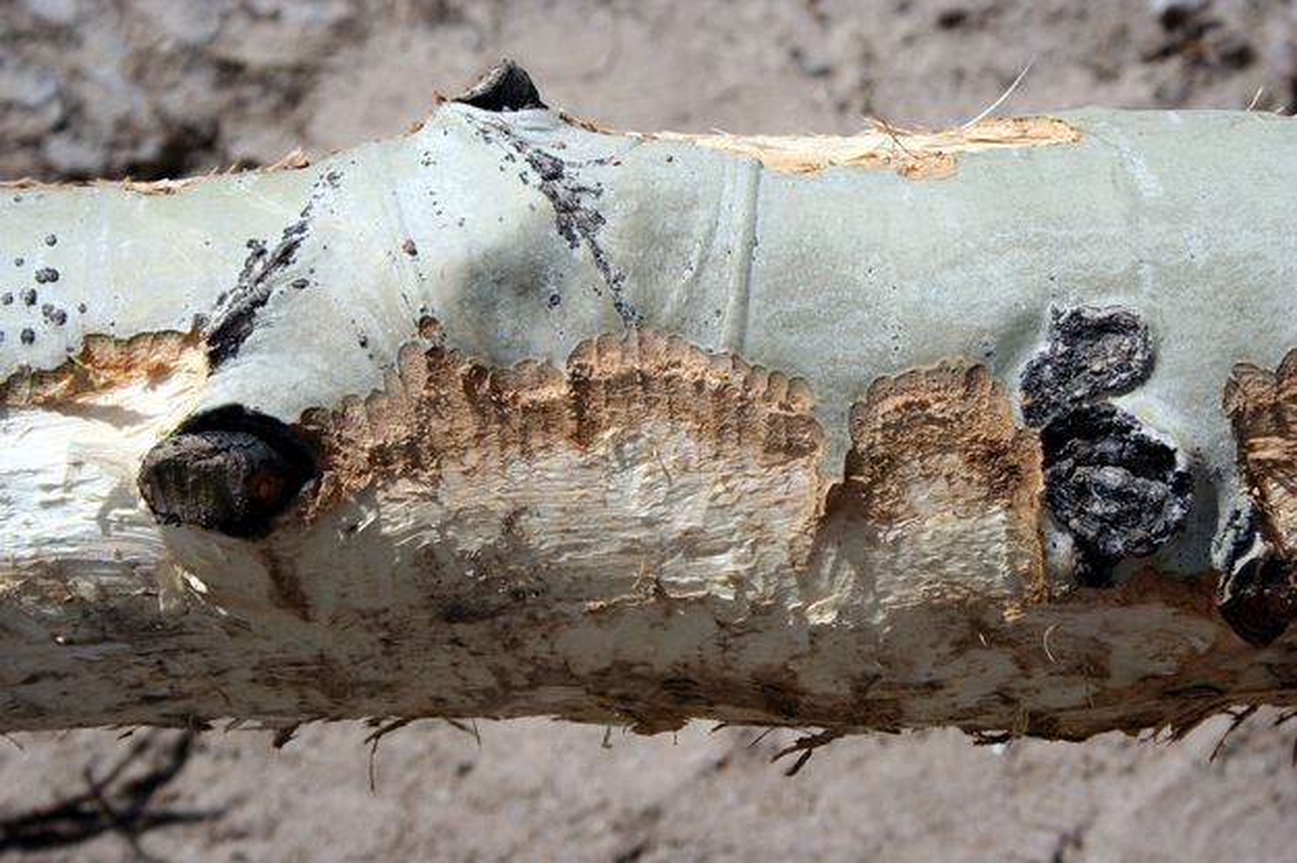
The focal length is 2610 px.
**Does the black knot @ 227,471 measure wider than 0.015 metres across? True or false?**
True.

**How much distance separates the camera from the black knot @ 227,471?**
Roughly 0.400 metres.

